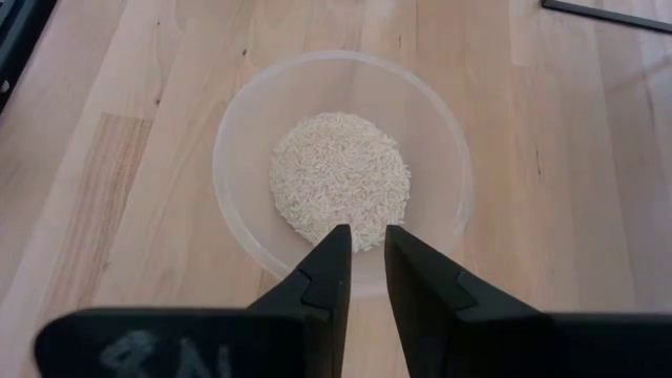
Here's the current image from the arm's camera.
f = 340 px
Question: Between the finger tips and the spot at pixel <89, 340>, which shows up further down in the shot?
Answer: The spot at pixel <89, 340>

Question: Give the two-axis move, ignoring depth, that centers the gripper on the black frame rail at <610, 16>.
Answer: Right by 0.274 meters, then up by 0.100 meters

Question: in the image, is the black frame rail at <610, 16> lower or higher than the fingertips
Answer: Higher

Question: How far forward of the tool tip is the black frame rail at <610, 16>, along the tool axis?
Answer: Roughly 0.292 meters

